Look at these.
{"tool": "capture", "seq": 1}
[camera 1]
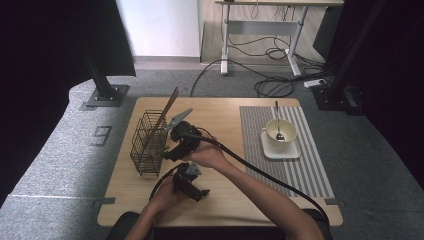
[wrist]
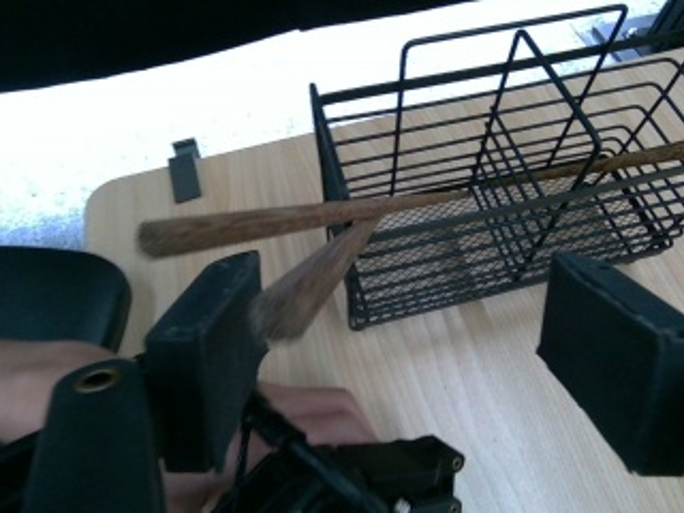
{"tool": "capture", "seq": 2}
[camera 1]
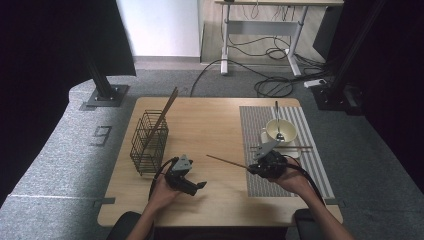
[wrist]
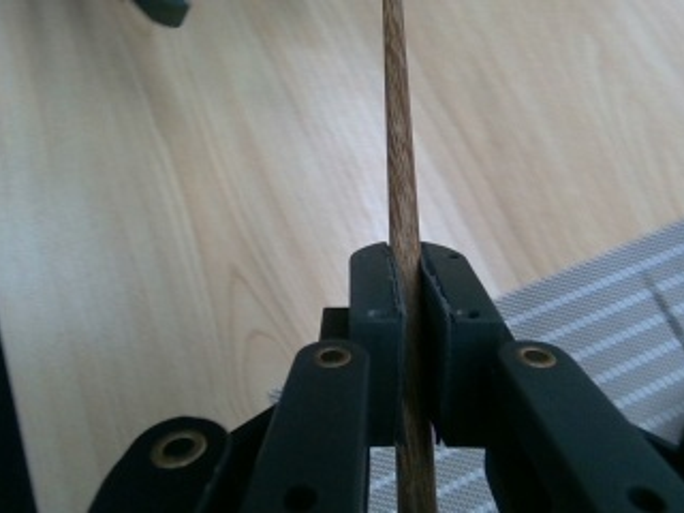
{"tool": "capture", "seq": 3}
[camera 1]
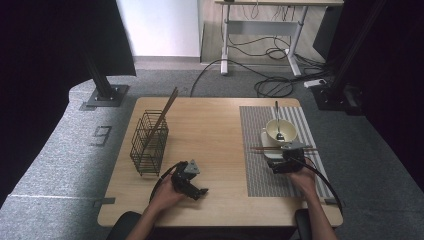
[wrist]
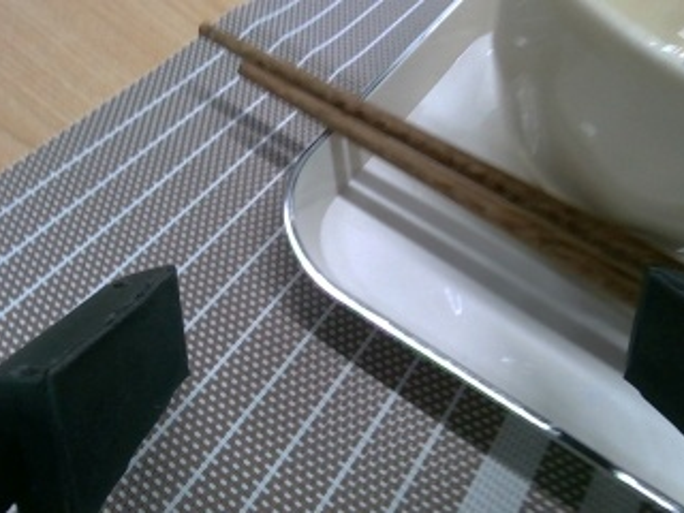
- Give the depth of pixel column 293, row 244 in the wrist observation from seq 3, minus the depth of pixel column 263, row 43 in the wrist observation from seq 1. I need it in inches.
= -50.8
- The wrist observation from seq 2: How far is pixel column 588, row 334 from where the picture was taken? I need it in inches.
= 8.2
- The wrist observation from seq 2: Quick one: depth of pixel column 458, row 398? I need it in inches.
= 3.1
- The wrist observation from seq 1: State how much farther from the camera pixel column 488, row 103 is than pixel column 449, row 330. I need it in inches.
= 3.5
